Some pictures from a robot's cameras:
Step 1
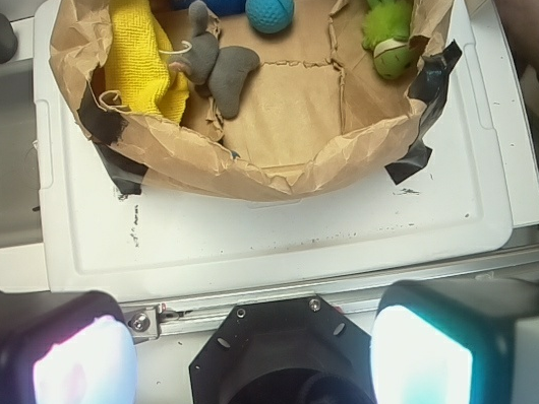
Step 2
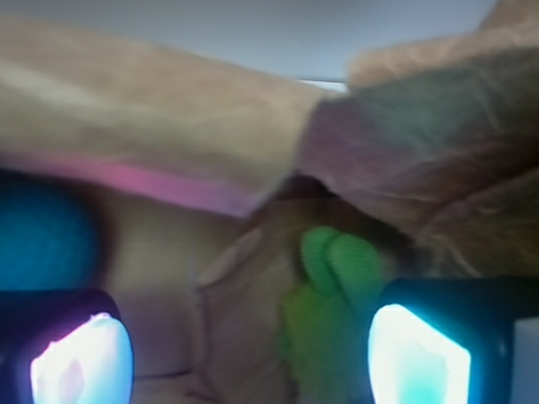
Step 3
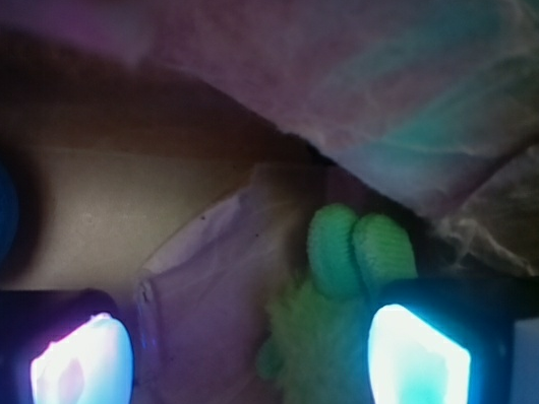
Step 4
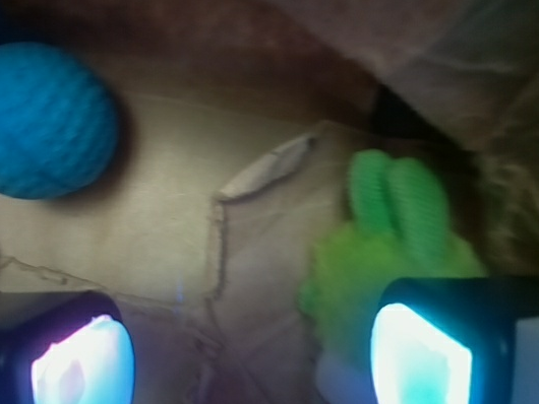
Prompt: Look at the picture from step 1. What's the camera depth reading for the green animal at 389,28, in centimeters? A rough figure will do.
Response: around 27 cm

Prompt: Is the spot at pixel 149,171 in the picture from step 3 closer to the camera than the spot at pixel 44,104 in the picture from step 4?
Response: no

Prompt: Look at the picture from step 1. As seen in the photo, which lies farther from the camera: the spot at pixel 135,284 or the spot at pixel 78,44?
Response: the spot at pixel 135,284

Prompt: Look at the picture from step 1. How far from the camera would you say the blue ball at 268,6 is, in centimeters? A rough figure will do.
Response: around 26 cm

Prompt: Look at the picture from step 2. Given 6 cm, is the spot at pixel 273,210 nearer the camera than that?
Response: no

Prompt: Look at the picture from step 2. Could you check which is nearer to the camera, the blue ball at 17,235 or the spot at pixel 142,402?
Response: the blue ball at 17,235

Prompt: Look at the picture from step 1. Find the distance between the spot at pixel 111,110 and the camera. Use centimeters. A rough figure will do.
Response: around 17 cm

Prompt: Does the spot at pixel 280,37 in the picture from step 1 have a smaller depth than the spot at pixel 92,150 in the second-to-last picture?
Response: no

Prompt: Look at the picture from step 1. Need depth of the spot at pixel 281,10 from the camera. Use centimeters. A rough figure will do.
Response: around 27 cm

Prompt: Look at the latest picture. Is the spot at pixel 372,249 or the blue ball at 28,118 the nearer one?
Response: the blue ball at 28,118

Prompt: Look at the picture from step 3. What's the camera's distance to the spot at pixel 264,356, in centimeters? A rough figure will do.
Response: around 10 cm

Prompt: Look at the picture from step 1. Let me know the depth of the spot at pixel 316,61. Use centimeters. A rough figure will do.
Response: around 30 cm

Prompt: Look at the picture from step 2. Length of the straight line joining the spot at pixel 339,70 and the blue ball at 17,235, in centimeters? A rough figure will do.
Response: around 13 cm

